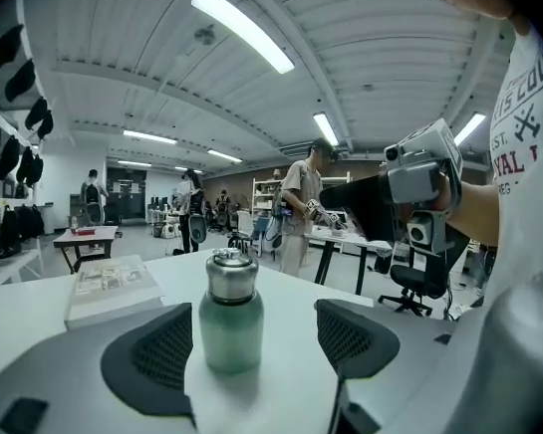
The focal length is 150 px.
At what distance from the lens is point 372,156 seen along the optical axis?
11.197ft

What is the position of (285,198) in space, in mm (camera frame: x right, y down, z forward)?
(124, -164, 1335)

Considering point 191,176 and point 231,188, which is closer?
point 191,176

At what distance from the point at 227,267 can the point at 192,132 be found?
14.303ft

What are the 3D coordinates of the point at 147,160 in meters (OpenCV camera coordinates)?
(-4.345, -2.131, 4.244)

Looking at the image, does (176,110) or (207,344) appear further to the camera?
(176,110)

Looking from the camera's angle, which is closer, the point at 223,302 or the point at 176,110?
the point at 223,302

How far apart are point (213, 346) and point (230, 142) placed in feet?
15.412

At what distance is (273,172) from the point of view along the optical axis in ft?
16.023

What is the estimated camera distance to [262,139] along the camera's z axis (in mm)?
3567

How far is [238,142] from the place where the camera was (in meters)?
4.084

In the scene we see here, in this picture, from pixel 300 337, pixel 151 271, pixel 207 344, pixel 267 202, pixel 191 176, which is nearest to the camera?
pixel 207 344

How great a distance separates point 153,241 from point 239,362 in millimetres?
4273

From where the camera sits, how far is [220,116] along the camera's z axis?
98.68 inches

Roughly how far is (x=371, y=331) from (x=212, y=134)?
14.449ft

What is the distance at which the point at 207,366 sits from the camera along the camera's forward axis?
0.408 ft

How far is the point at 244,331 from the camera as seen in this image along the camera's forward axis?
4.72 inches

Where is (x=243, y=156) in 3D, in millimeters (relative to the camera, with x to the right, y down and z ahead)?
(-914, -2056, 4891)

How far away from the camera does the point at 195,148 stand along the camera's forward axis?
4067 millimetres

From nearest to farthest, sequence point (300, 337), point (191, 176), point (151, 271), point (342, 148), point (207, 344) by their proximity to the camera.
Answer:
point (207, 344) < point (300, 337) < point (151, 271) < point (191, 176) < point (342, 148)

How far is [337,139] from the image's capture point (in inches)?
113.03

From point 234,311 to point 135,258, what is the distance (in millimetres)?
396

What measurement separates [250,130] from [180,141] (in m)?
2.176
